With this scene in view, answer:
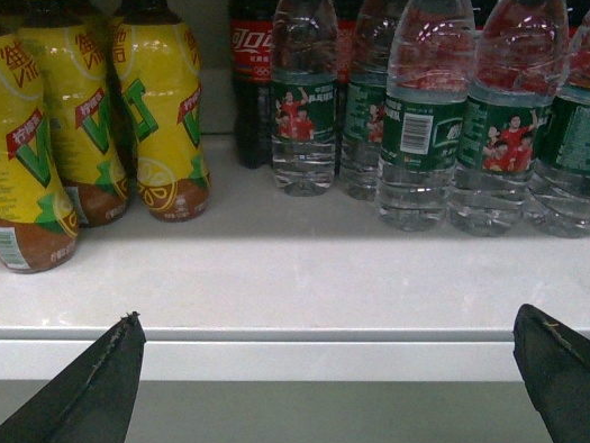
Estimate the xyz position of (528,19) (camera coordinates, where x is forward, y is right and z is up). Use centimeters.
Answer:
(32.3, 16.5, 14.3)

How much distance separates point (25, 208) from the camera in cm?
32.2

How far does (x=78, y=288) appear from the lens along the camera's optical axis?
0.335 metres

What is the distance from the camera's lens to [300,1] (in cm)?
39.2

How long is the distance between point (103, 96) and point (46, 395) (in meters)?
0.346

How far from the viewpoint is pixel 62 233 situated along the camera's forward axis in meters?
0.347

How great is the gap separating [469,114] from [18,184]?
0.344 meters

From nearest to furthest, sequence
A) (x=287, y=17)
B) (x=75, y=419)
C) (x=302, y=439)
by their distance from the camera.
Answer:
(x=75, y=419) < (x=287, y=17) < (x=302, y=439)

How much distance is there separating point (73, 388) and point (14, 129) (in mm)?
282

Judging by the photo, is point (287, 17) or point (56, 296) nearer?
point (56, 296)

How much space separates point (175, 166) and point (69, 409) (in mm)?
339

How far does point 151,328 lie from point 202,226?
0.445 ft

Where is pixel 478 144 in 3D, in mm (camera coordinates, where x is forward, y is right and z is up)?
(368, 148, 62)

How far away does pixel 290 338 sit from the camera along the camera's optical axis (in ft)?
0.998

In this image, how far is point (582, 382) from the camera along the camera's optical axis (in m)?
0.080

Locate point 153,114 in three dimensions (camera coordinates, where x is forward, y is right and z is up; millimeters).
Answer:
(364, -115, 87)

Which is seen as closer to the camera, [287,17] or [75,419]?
[75,419]

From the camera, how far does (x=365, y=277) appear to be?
35.4 cm

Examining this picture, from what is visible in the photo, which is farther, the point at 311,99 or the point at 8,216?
the point at 311,99

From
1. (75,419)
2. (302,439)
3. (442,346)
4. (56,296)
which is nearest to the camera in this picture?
(75,419)

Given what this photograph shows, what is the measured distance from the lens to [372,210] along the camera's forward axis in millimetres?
447

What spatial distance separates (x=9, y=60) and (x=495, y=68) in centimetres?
33.4

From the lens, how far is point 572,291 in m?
0.336
